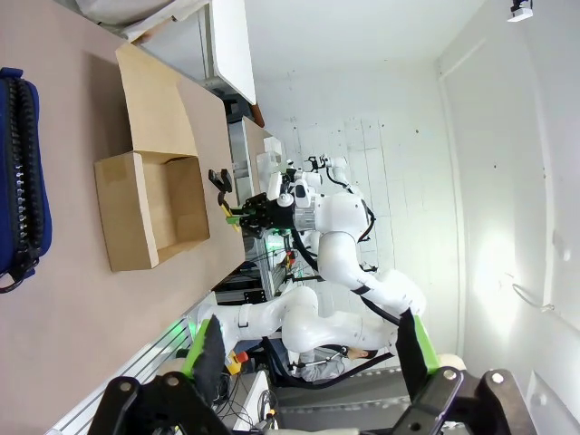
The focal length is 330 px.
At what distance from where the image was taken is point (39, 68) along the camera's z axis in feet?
1.07

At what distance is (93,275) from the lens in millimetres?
436

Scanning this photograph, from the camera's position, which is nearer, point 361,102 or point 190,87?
point 190,87

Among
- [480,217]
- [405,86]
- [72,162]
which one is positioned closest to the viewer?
[72,162]

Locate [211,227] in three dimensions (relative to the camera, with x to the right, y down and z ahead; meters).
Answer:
(-0.226, 0.015, 0.923)

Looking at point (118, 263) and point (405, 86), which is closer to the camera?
point (118, 263)

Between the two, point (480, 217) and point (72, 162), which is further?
point (480, 217)

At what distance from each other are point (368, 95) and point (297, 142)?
0.91m

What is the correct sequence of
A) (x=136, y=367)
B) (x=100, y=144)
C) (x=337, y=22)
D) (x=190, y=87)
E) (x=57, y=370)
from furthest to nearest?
(x=337, y=22) → (x=190, y=87) → (x=136, y=367) → (x=100, y=144) → (x=57, y=370)

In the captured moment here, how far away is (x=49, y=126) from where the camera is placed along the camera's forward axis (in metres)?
0.36

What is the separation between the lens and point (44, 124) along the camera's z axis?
0.35 metres

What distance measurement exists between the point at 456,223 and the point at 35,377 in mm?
3720

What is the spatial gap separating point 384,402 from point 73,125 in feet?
11.92

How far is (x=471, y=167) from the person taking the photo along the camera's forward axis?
279.8 cm

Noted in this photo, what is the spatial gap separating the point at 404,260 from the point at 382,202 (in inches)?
27.09

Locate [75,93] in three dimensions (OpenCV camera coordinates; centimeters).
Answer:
(-33.9, -20.4, 41.2)

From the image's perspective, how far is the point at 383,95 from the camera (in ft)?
10.43

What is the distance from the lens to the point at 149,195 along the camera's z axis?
2.036ft

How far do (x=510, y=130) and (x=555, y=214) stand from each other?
0.73m

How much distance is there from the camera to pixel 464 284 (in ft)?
10.98

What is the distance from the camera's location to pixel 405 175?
3297 mm

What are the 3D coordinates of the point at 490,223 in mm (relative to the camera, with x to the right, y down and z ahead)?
(1781, 6, 2546)

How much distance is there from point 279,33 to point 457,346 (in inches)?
154.77
